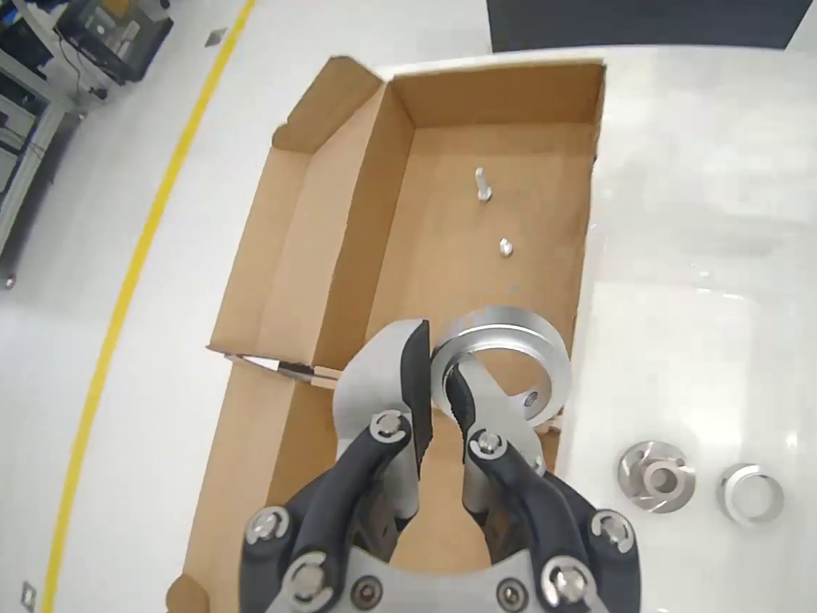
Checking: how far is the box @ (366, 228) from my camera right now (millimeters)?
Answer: 354 mm
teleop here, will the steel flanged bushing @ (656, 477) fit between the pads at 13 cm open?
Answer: yes
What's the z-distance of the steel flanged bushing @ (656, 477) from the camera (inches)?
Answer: 10.2 in
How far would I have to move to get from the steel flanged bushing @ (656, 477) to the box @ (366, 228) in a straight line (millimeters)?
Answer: 345 mm
